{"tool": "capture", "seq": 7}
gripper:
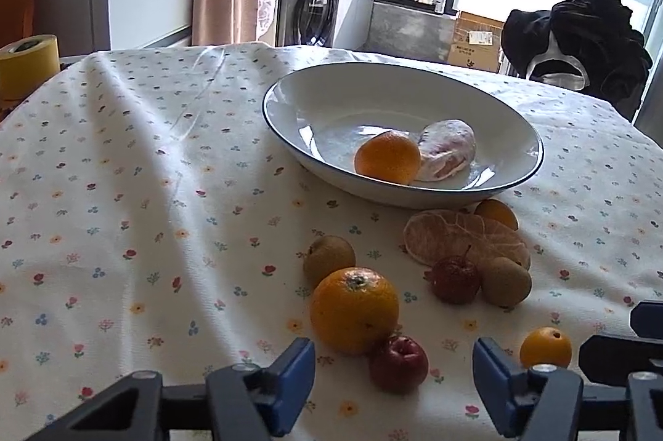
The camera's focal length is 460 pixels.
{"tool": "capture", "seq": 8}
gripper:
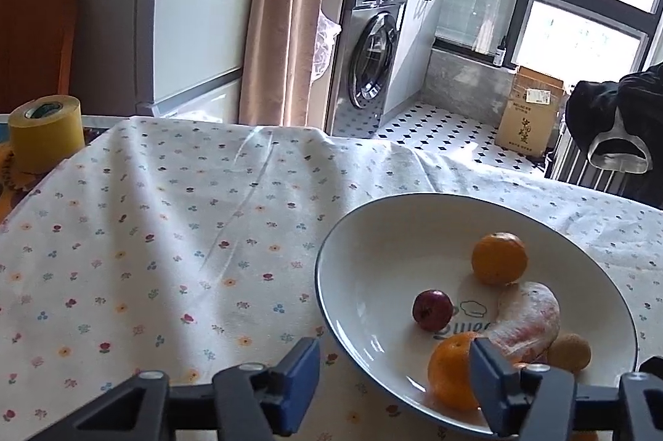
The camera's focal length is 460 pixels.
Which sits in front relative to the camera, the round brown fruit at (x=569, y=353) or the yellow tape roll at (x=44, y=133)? The round brown fruit.
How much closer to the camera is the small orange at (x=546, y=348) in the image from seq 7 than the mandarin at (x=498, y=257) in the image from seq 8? 12 cm.
